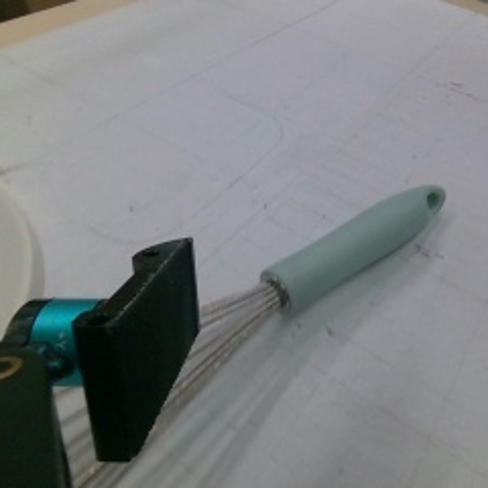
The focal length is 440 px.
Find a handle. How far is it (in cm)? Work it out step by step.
Position in the image: (352, 242)
Endpoints: (346, 225), (371, 264)
Apparent span = sqrt((371 - 346)**2 + (264 - 225)**2) = 46 px
True span ~ 2.3 cm
Distance = focal length * true span / apparent span = 440 * 2.3 / 46 = 22.0 cm
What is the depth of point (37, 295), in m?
0.19
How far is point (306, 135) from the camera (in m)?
0.29
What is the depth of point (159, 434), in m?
0.16
